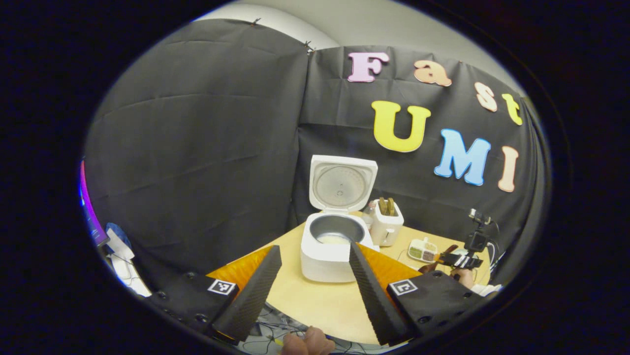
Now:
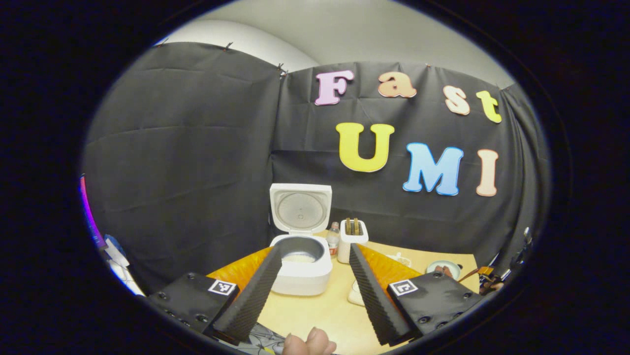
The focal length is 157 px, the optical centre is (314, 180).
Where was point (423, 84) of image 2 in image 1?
[456, 76]
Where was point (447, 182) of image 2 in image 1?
[474, 172]
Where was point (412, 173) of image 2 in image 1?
[444, 158]
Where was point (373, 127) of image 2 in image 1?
[410, 108]
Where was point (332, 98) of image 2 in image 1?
[367, 76]
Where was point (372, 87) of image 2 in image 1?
[408, 71]
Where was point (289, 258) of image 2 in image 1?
[322, 239]
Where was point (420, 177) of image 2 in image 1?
[451, 163]
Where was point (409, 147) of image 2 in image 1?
[443, 132]
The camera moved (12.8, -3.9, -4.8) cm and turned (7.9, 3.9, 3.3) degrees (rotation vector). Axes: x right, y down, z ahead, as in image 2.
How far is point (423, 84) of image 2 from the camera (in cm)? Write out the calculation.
In image 1: (456, 76)
Lens distortion: too large to triangulate
Estimated depth ≈ 62.0 cm
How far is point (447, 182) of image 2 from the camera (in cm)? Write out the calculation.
In image 1: (474, 172)
Lens distortion: too large to triangulate
Estimated depth ≈ 67.7 cm
